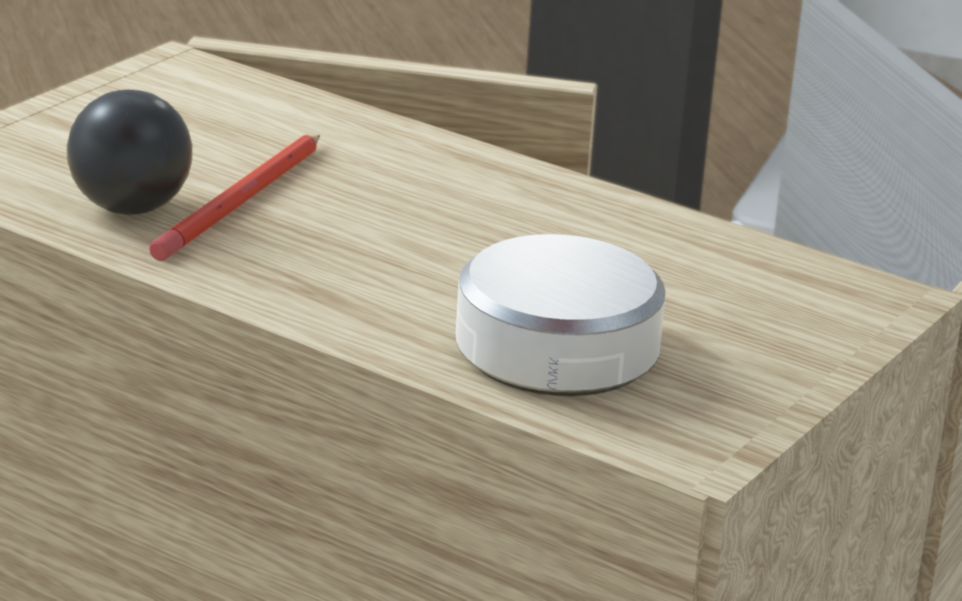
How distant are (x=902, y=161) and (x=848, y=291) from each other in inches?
50.53

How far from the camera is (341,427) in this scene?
982 mm

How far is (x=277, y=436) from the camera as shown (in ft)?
3.298

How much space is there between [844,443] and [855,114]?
145.2 centimetres

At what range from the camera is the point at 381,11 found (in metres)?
5.608

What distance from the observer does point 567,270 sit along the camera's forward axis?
97.3cm

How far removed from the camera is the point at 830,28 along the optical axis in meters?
2.422

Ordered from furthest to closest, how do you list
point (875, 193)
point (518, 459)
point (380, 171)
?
point (875, 193), point (380, 171), point (518, 459)

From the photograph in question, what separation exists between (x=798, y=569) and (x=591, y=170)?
297.7cm

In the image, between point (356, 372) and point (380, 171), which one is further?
point (380, 171)

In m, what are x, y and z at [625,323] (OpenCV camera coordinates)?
(0.058, 0.009, 0.941)

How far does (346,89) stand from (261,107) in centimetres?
7.9

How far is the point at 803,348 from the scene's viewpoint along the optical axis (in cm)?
99.8

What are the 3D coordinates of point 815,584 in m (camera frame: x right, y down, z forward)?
(0.142, 0.120, 0.998)

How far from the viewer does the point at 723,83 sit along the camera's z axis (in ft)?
17.465

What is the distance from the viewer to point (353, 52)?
5365 mm

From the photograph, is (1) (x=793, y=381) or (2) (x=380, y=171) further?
(2) (x=380, y=171)
